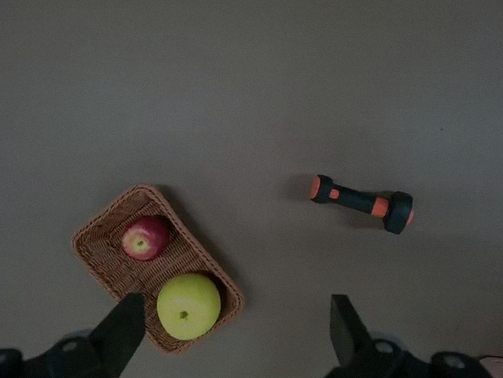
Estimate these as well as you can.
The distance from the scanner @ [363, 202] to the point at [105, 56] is 52cm.
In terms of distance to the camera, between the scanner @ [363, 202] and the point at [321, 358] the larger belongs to the point at [321, 358].
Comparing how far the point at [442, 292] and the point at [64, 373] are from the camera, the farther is the point at [442, 292].
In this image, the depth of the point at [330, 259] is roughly 61cm.
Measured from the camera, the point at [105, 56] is 58cm away.
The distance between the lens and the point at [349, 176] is 59cm.
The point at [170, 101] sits 59cm from the camera.
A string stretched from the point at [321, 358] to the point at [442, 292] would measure 27cm.
